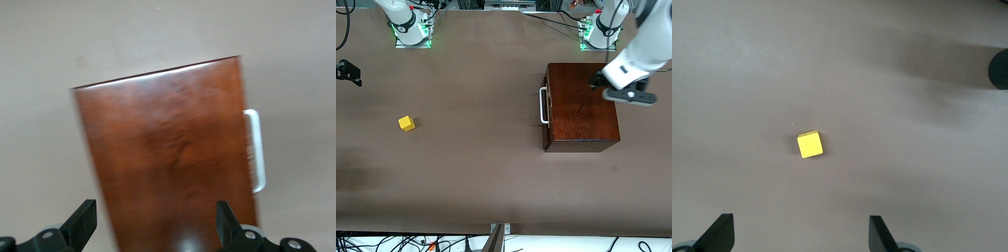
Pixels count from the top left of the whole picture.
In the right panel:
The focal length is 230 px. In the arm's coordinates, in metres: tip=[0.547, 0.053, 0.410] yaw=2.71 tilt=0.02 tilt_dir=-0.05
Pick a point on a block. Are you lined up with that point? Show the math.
Block: at (809, 145)
Going straight down, the gripper lands at: (816, 143)
Gap right in the picture ≈ -0.014 m
Gap up in the picture ≈ -0.003 m
Picture right, in the arm's axes = (cos(yaw), sin(yaw)) = (cos(2.71), sin(2.71)) = (-0.908, 0.418)
Picture up, in the arm's axes = (-sin(yaw), cos(yaw)) = (-0.418, -0.908)
Move = gap right × picture right + gap up × picture up = -0.014 × (-0.908, 0.418) + (-0.003) × (-0.418, -0.908) = (0.014, -0.003) m
New position = tip + move = (0.547, 0.053) + (0.014, -0.003) = (0.561, 0.050) m
Distance to move = √(0.014² + (-0.003)²) = 0.014 m
Lined up (within 0.02 m)? 0.014 < 0.02, so yes
